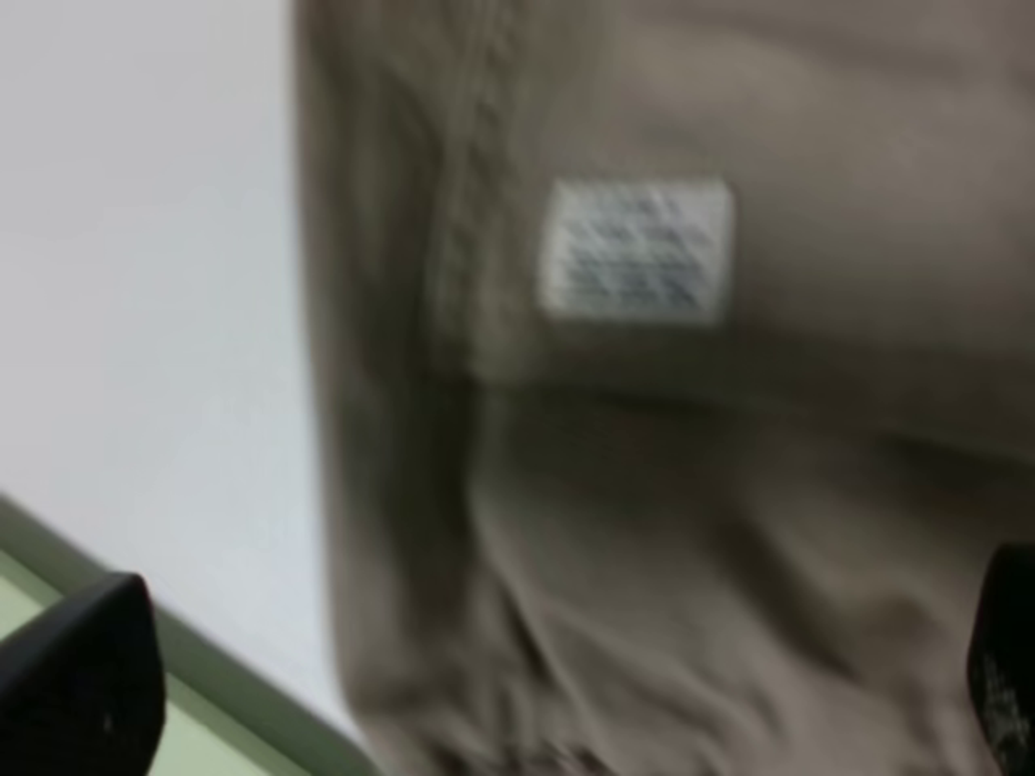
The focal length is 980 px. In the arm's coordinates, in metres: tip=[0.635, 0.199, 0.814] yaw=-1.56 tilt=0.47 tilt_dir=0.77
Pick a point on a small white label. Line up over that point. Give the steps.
Small white label: pixel (634, 251)
Where the gripper would land: (632, 556)
Gap right in the picture ≈ -0.001 m
Gap up in the picture ≈ 0.051 m
Picture right, in the arm's axes = (cos(yaw), sin(yaw)) = (cos(-1.56), sin(-1.56)) = (0.011, -1.000)
Picture up, in the arm's axes = (-sin(yaw), cos(yaw)) = (1.000, 0.011)
Move = gap right × picture right + gap up × picture up = -0.001 × (0.011, -1.000) + 0.051 × (1.000, 0.011) = (0.051, 0.002) m
Goal = tip + move = (0.635, 0.199) + (0.051, 0.002) = (0.686, 0.201) m
Distance to move = √(0.051² + 0.002²) = 0.051 m
Lined up before moving (within 0.02 m)? 0.051 ≥ 0.02, so no
